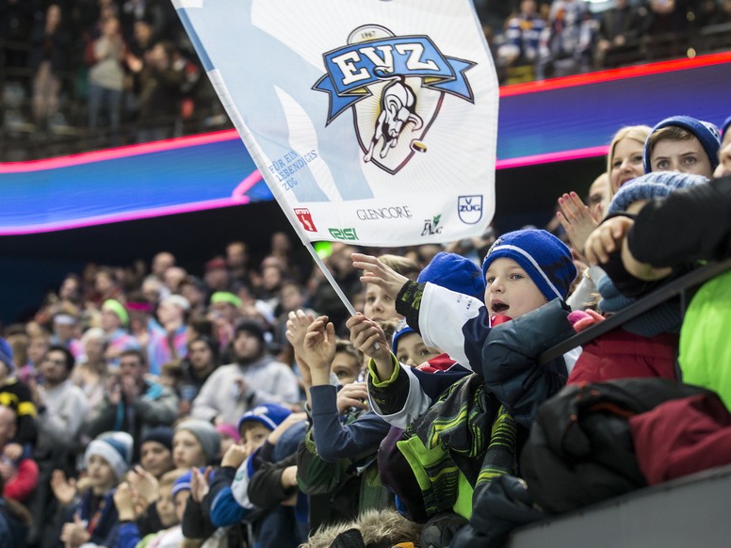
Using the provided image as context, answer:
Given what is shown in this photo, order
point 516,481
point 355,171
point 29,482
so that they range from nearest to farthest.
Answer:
point 516,481 < point 355,171 < point 29,482

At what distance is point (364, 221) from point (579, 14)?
7743 mm

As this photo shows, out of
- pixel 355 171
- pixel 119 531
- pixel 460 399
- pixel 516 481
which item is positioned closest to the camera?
pixel 516 481

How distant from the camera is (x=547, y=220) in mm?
12229

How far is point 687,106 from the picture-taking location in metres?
9.84

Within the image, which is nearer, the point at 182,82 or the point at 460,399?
the point at 460,399

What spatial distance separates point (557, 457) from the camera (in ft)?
7.46

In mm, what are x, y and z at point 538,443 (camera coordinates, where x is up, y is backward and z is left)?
(-324, -2292, -330)

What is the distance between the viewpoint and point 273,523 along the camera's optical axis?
15.1 ft

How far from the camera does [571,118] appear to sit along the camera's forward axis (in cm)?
1092

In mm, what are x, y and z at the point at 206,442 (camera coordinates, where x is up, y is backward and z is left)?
(-864, -6178, 816)

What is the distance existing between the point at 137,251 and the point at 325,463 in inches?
445

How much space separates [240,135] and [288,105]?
19 cm

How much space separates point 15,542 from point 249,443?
2345 mm

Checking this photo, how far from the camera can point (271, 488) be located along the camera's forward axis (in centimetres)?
439

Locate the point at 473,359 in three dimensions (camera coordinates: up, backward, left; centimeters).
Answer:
(-21, -297, -27)

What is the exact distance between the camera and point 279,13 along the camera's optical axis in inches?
149

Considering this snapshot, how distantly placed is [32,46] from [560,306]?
45.2ft

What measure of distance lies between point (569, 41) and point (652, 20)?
32.0 inches

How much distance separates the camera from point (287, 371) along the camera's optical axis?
724 cm

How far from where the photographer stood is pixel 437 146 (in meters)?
3.77

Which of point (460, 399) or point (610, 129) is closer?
point (460, 399)

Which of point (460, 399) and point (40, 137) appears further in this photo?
point (40, 137)
